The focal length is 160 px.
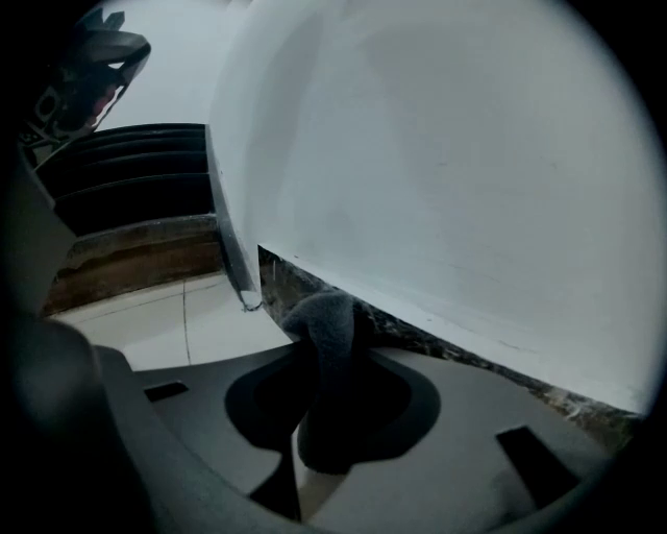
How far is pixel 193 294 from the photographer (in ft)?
0.873

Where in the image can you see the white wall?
(448,156)

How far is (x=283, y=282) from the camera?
0.602ft

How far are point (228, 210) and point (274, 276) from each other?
301mm

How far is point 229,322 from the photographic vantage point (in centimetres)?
22.0

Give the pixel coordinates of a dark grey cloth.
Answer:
[327, 313]

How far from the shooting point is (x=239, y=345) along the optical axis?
0.602 ft

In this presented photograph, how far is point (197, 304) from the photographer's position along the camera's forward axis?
9.66 inches

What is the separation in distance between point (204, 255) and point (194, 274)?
6.1 centimetres

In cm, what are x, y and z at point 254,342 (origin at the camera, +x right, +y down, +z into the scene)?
(-11.4, 11.4, 19.2)

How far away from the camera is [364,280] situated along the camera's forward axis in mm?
127

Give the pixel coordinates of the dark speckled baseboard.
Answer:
(474, 363)

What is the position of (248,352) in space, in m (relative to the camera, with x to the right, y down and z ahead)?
(-0.117, 0.121, 0.177)

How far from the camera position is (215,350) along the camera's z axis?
0.168 metres

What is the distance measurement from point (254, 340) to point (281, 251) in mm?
134

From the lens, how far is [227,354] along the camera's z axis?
0.551 ft

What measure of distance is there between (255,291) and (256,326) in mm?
76
